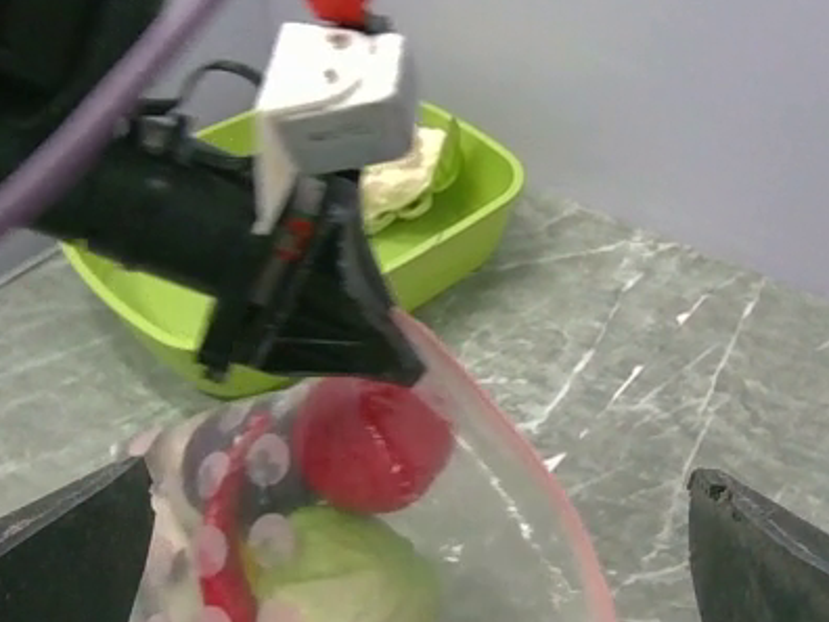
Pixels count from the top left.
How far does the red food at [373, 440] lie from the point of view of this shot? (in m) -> 0.429 metres
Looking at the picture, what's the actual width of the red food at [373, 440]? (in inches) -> 3.0 inches
